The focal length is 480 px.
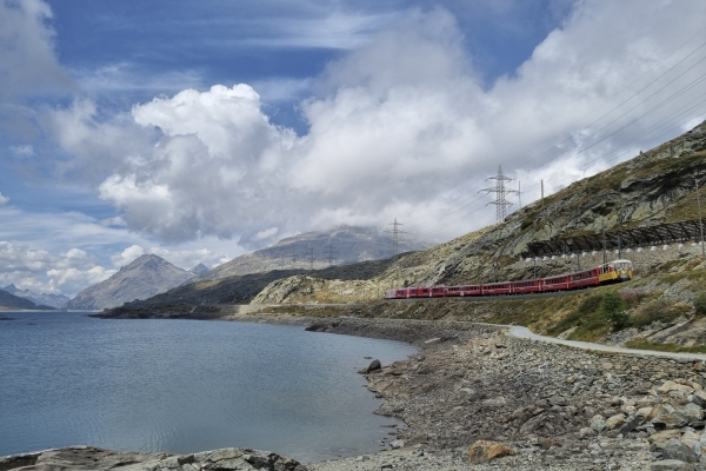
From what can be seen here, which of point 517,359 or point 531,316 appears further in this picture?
point 531,316

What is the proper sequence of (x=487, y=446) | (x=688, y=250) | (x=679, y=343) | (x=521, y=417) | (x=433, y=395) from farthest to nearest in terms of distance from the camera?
(x=688, y=250) > (x=433, y=395) > (x=679, y=343) > (x=521, y=417) > (x=487, y=446)

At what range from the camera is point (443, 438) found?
2572 centimetres

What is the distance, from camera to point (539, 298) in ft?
260

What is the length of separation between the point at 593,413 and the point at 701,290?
19.6 meters

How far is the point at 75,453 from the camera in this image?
77.9 ft

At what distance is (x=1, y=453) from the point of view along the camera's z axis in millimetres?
28703

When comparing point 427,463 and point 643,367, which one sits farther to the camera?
point 643,367

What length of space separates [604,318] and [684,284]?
21.4 ft

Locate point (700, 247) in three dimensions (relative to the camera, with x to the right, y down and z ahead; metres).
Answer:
(50.33, 1.79, 69.75)

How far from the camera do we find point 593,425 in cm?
2047

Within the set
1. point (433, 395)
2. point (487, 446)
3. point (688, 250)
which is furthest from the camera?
point (688, 250)

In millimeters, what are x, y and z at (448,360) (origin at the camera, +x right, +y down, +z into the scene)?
(9740, 12727, 48938)

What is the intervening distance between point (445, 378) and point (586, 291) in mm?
34138

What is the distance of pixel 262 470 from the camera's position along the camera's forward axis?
19125 mm

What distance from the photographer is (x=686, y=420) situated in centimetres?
1706

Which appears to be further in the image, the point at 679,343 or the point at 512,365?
the point at 512,365

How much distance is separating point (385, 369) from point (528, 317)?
102 feet

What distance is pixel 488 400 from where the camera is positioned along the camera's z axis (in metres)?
29.9

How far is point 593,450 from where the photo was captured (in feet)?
57.3

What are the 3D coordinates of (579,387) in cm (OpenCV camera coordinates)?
(1244, 837, 2647)

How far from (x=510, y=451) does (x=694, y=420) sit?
6602mm

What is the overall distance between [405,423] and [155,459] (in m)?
15.8
